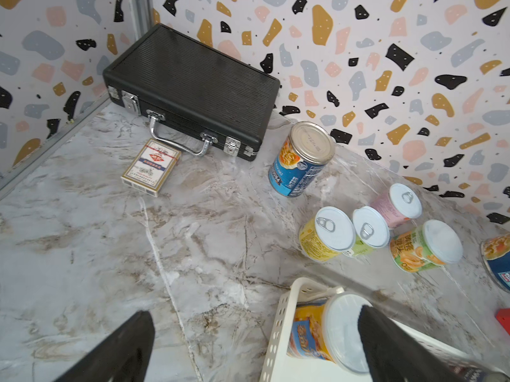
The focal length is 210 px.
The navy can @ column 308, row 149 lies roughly 29.9 centimeters from the fingertips.
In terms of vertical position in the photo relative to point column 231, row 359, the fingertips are further up.
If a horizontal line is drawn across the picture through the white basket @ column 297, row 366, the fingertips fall above it.
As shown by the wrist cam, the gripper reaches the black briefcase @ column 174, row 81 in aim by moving up.
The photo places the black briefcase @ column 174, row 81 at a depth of 40.0 centimeters.
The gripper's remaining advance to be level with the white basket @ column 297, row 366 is 10.7 centimeters.
